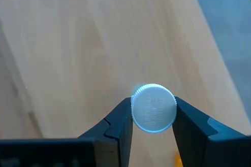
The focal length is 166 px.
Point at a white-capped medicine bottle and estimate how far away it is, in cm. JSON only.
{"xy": [154, 108], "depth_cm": 9.2}
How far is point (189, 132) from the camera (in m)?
0.074
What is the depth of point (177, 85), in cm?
16.7
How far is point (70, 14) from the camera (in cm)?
15.6
